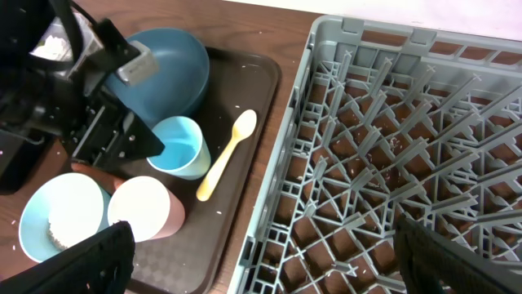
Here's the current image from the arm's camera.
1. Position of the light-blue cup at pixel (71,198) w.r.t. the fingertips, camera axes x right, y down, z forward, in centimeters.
(-28.0, 4.5, 29.8)
